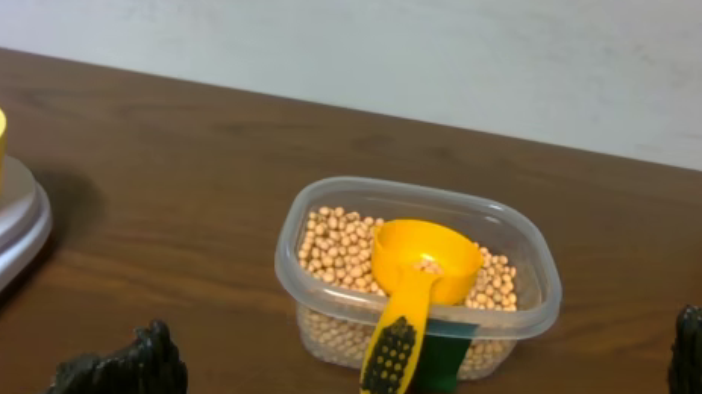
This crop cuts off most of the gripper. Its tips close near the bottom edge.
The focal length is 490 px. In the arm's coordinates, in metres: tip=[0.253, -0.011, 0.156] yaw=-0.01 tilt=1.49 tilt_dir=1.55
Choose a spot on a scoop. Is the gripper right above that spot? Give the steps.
Scoop: pixel (414, 243)
Going straight down, the gripper lands: below the picture
Error right in the picture ≈ 0.017 m
Error up in the picture ≈ 0.192 m
Picture right, in the arm's axes = (cos(yaw), sin(yaw)) = (cos(-0.01), sin(-0.01)) = (1.000, -0.010)
Picture up, in the arm's axes = (-sin(yaw), cos(yaw)) = (0.010, 1.000)
Move = error right * picture right + error up * picture up = 0.017 * (1.000, -0.010) + 0.192 * (0.010, 1.000) = (0.019, 0.192) m
Target = tip + move = (0.253, -0.011) + (0.019, 0.192) = (0.272, 0.181) m
Length of the move = sqrt(0.019^2 + 0.192^2) = 0.193 m
Lined up (within 0.02 m)? 0.193 >= 0.02, so no
